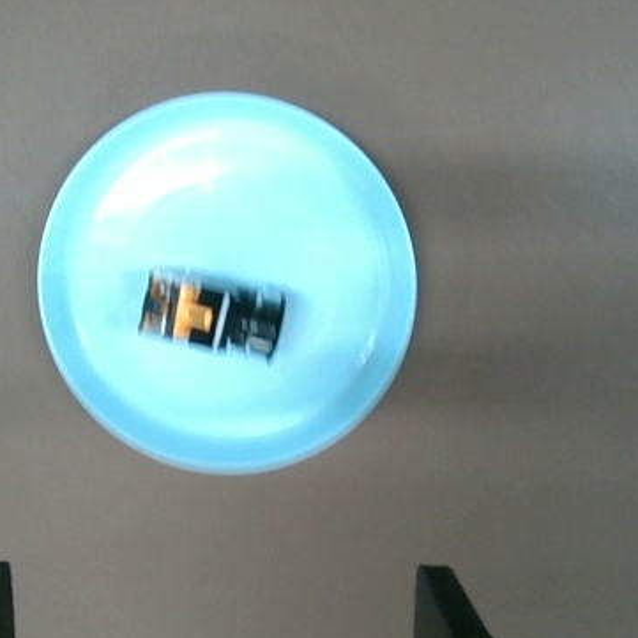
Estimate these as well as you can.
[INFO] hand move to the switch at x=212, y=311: Left 10 millimeters, up 63 millimeters and forward 160 millimeters.
